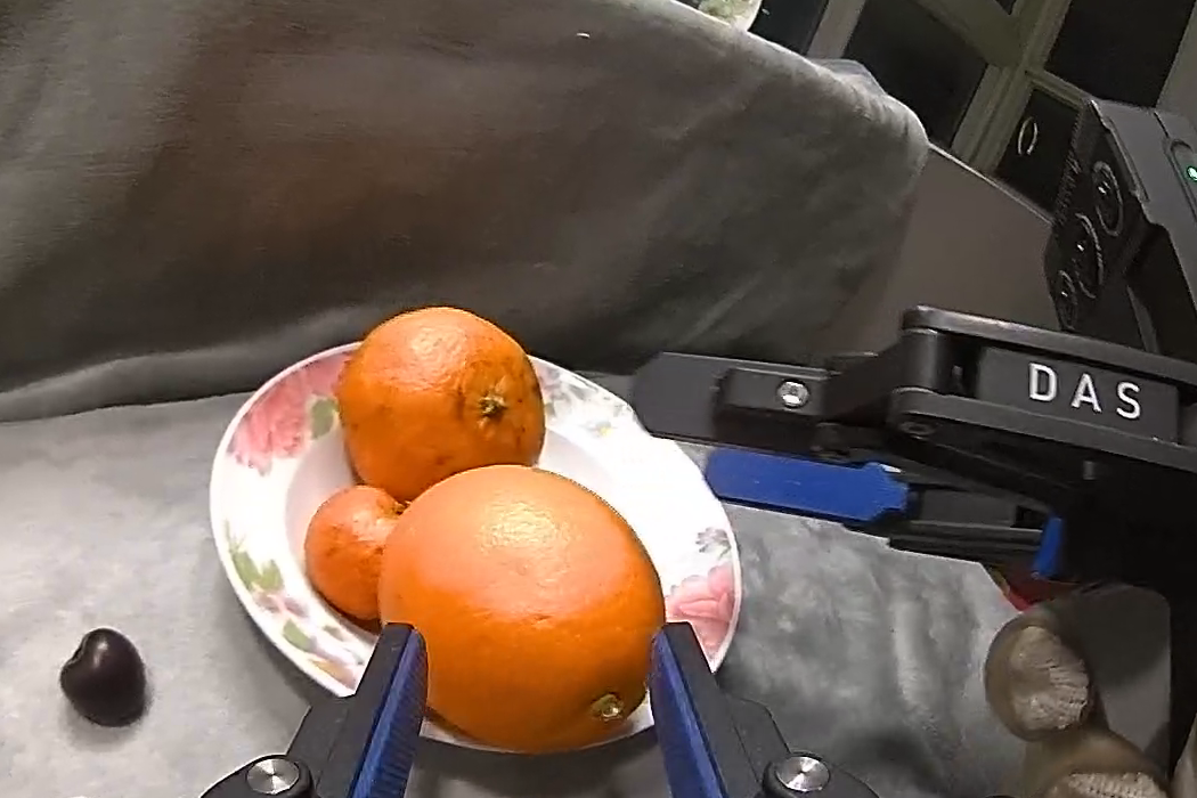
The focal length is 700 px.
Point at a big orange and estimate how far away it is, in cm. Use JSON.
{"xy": [531, 591], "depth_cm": 14.2}
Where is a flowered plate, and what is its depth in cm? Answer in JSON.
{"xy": [278, 462], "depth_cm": 22.3}
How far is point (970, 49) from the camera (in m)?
1.303
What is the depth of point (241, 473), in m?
0.206
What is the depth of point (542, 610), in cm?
14.0
